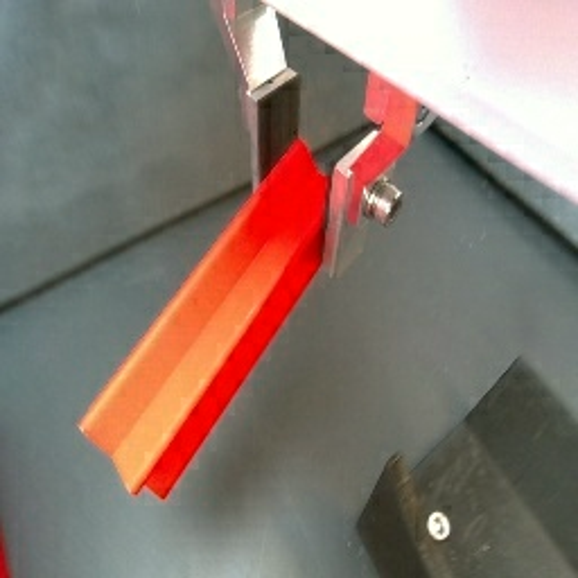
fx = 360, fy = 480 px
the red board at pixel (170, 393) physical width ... 3.6 centimetres.
